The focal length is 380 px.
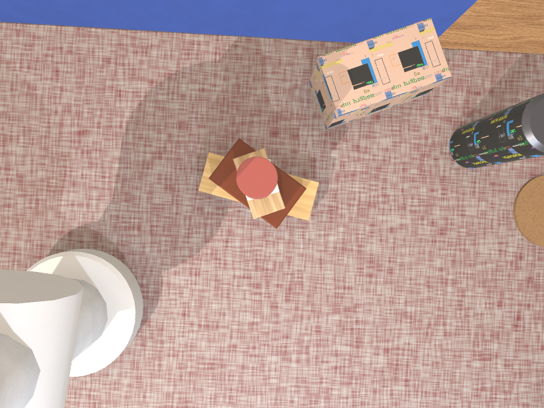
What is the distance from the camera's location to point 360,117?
44.6 centimetres

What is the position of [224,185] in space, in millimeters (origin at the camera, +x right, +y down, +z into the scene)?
(-47, -19, 380)

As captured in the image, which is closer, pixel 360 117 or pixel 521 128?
pixel 521 128

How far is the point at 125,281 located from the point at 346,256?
0.252 metres

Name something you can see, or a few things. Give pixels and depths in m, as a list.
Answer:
- cylinder (256, 177): 0.290 m
- box (378, 73): 0.381 m

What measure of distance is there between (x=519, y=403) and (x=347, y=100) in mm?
416

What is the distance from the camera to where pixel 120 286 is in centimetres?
40.9

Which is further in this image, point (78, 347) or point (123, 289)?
point (123, 289)

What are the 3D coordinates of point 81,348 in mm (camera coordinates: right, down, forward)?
(-179, 136, 357)

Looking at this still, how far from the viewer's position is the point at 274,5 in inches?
34.81

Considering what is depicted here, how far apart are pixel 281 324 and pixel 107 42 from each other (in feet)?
1.277

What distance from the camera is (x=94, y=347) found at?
40.7 cm

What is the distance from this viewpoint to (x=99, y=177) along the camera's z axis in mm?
444

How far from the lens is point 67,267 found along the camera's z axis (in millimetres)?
407

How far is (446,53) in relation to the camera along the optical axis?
1.505ft

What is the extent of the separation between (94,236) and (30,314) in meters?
0.188

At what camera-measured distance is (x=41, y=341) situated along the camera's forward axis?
0.271 metres

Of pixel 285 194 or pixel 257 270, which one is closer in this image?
pixel 285 194
